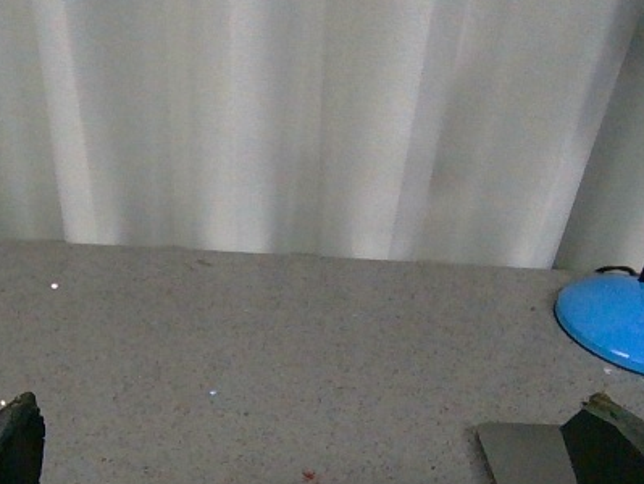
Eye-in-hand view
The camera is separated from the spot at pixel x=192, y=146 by 605 millimetres.
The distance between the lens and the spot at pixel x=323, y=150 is 621 millimetres.
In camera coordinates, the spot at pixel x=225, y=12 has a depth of 533 millimetres.
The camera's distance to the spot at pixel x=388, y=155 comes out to 612 millimetres.
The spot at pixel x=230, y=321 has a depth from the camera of 542 millimetres.
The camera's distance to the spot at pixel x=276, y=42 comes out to 559 millimetres.
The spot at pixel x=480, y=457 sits 438 millimetres from the camera.
